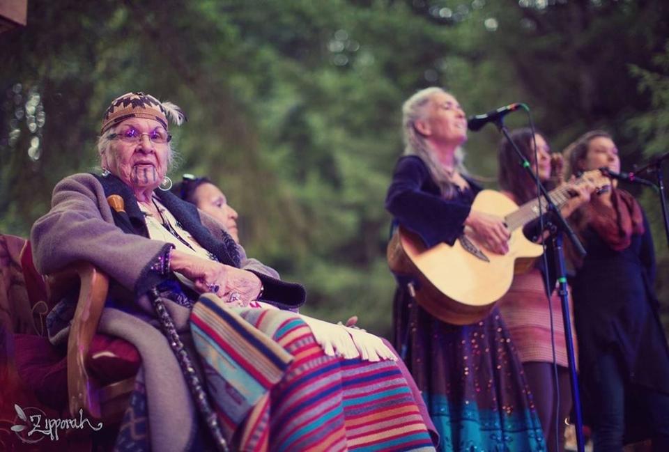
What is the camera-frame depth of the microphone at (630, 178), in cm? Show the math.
Edge pixels: (600, 171), (653, 182)
Actual size across the line of sight ≈ 27.5 cm
Apparent size = √((653 − 600)² + (182 − 171)²) = 54 px
Focal length ≈ 690 px
Distance = focal length × actual size ÷ apparent size = 690 × 27.5 ÷ 54 = 351.4 cm
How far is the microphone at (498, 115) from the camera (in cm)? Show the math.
Edge pixels: (467, 126), (527, 105)
Actual size across the line of sight ≈ 33.0 cm
Apparent size = √((527 − 467)² + (126 − 105)²) = 64 px
Distance = focal length × actual size ÷ apparent size = 690 × 33.0 ÷ 64 = 355.8 cm
